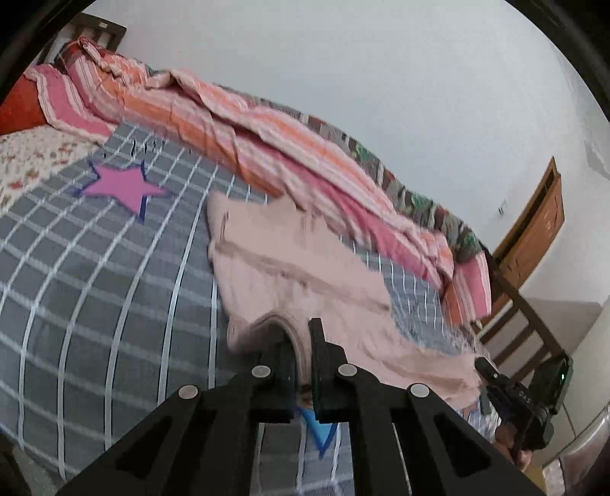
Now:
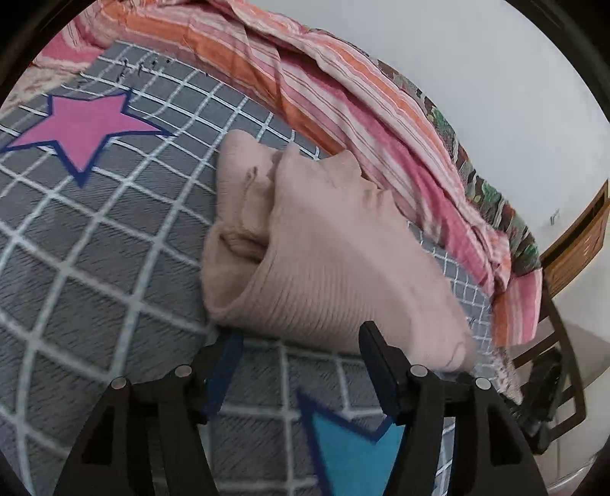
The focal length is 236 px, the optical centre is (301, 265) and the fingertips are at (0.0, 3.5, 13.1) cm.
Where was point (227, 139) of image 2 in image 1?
[211, 198]
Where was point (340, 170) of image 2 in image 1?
[282, 210]
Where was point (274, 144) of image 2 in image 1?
[238, 198]
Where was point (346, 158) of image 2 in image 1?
[286, 200]
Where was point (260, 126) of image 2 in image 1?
[227, 187]
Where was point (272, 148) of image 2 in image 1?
[237, 201]
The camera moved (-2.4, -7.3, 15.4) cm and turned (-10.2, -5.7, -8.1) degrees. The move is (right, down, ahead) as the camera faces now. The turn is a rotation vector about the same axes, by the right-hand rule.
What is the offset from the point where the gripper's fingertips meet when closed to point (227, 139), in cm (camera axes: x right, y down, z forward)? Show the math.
Match in image 1: (211, 198)
Lens distortion: too large to triangulate
Depth ≈ 18.8 cm
Right of the camera ≈ -6.9 cm
Down from the camera ≈ -11.7 cm
From the fingertips = (right, down, depth) - fingertips = (-6.9, -11.7, 18.8) - (0.0, 3.5, 13.1) = (-6.9, -15.2, 5.7) cm
Between the fingers? no
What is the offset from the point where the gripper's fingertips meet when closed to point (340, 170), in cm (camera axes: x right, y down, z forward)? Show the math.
Match in image 1: (282, 210)
Lens distortion: too large to triangulate
Depth ≈ 29.7 cm
Right of the camera ≈ 5.3 cm
Down from the camera ≈ -12.9 cm
From the fingertips = (right, down, depth) - fingertips = (5.3, -12.9, 29.7) - (0.0, 3.5, 13.1) = (5.3, -16.4, 16.6) cm
Between the fingers? no
